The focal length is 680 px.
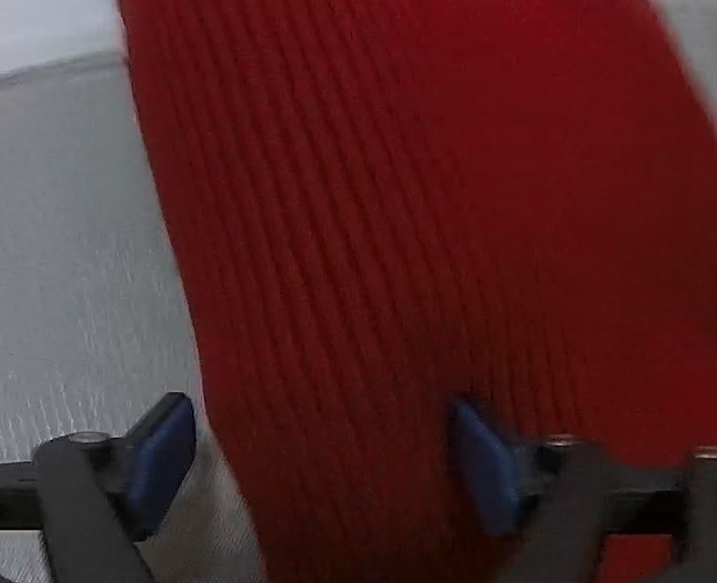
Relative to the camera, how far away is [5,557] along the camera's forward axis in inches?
6.67

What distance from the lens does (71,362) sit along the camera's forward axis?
0.212 m

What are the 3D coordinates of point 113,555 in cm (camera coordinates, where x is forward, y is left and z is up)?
(7.1, 2.8, -3.1)

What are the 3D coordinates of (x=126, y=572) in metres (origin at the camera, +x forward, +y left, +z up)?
(0.067, 0.025, -0.031)

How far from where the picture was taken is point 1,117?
0.235 metres

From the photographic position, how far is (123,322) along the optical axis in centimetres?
22.2

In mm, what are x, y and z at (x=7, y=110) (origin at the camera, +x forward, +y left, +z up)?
(236, 139, 70)

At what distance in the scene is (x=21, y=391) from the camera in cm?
20.3

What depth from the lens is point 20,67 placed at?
246mm

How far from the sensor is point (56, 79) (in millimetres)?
248

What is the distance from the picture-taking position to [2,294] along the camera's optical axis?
0.212 m

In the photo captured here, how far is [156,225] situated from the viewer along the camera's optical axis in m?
0.238
